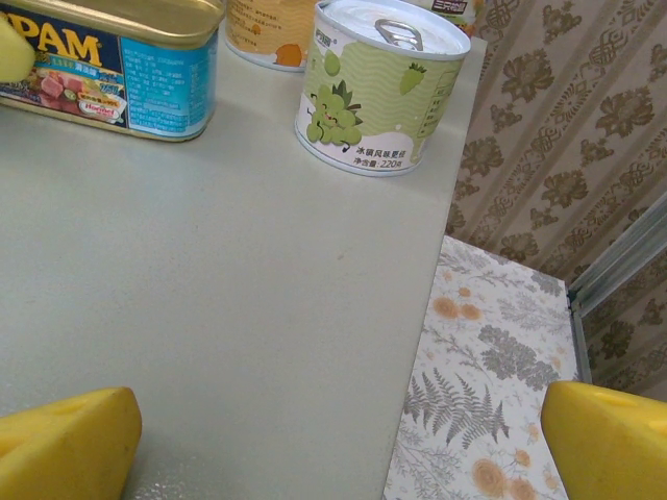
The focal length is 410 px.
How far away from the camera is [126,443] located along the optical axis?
8.9cm

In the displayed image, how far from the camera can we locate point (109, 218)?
0.484 feet

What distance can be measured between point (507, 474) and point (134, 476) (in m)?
0.50

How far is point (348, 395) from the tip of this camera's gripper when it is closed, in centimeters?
2.9

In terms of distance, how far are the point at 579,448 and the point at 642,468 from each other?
0.02 meters

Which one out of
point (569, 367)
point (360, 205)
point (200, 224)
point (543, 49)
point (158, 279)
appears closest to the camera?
point (158, 279)

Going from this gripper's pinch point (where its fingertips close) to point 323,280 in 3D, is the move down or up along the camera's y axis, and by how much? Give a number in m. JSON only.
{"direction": "up", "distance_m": 0.024}

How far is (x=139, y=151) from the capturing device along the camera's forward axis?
0.18m

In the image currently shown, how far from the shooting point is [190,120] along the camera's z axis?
0.18 m

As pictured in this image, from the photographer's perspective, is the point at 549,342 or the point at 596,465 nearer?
the point at 596,465

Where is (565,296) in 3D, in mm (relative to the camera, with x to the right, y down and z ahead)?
(403, 82, 712)

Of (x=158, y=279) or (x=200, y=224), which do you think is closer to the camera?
(x=158, y=279)

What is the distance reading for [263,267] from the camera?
0.15 metres

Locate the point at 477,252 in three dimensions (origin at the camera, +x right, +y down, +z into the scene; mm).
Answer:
(256, 5, 737)

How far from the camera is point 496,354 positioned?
0.59 meters

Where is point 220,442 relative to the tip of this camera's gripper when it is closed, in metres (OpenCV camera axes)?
(-0.031, 0.014, 0.011)

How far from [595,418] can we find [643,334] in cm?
65.5

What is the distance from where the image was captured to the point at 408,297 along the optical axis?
15.4 cm

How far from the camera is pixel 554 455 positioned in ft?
0.30

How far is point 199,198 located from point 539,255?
71.5 centimetres

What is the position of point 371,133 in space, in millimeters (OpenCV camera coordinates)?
(16, -54, 189)

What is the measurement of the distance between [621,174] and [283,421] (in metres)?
0.68

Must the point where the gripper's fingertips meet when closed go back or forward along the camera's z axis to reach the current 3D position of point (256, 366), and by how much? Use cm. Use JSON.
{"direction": "forward", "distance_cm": 2.8}

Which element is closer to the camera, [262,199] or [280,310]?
[280,310]

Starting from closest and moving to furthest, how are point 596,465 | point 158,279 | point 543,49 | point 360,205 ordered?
point 596,465
point 158,279
point 360,205
point 543,49

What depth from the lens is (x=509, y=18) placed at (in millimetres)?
522

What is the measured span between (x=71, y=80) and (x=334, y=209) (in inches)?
4.73
